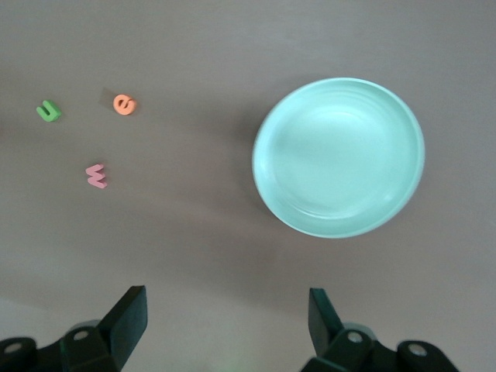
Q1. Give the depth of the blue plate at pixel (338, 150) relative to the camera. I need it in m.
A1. Its depth is about 0.377 m.

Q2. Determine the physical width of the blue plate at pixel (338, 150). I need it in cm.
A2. Close to 20.0 cm.

